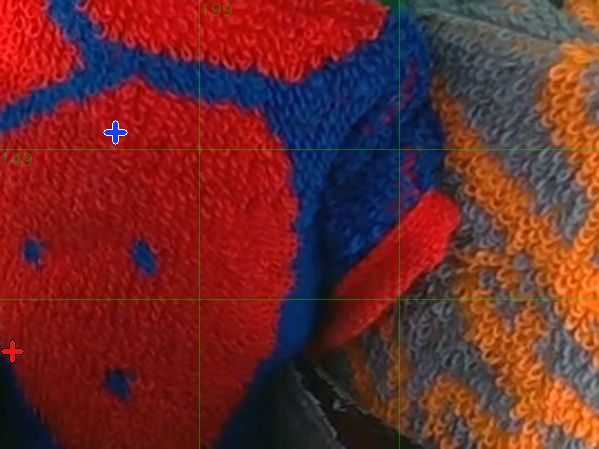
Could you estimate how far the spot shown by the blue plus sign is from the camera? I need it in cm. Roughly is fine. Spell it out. ten centimetres
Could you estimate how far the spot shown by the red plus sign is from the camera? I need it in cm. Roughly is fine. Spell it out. twelve centimetres
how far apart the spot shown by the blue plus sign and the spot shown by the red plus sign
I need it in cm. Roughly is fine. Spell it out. four centimetres
